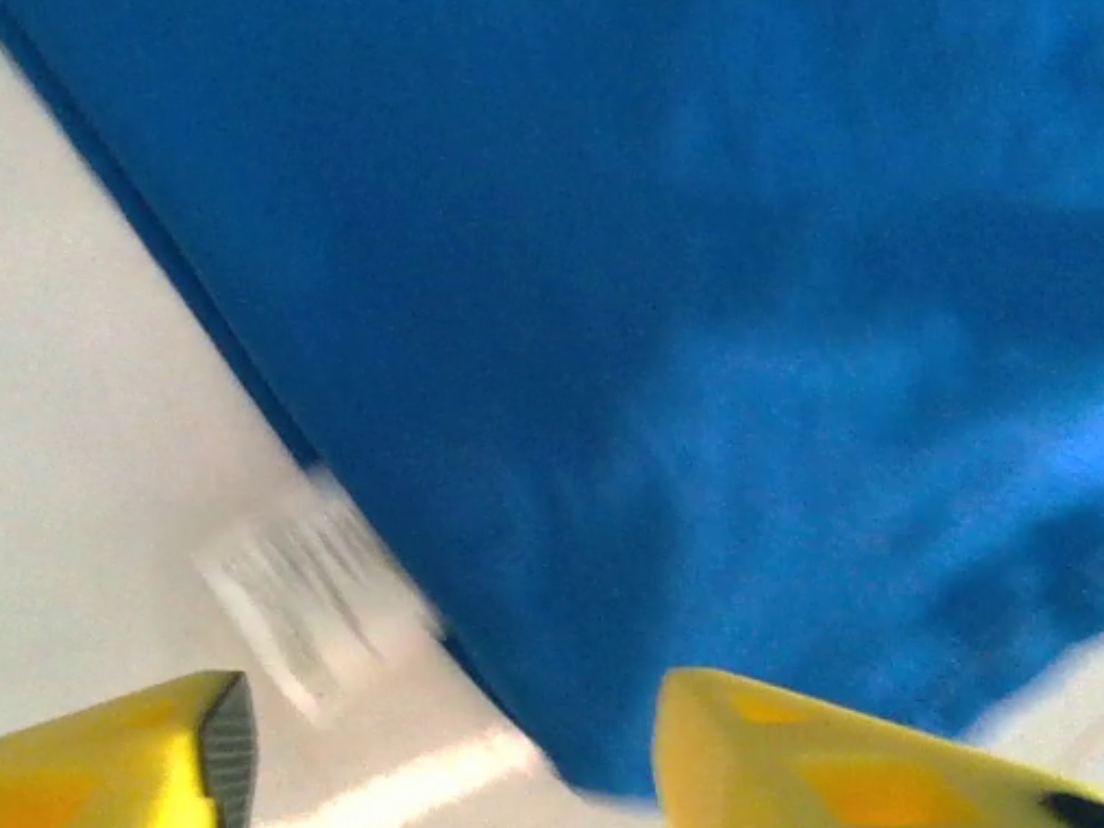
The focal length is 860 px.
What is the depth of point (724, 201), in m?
0.164
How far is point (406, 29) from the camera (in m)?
0.153
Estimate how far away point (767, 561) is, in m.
0.164
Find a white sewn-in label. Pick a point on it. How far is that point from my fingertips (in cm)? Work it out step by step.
Where the fingertips would meet: at (453, 714), depth ≈ 9.4 cm
White sewn-in label: at (314, 587), depth ≈ 15.3 cm
Forward = object depth - fingertip depth = 15.3 - 9.4 = 5.9 cm
Right of the fingertips ≈ -2.4 cm
Down from the fingertips ≈ -0.1 cm
Distance = √(forward² + right² + down²) = √(5.9² + (-2.4)² + (-0.1)²) = 6.4 cm
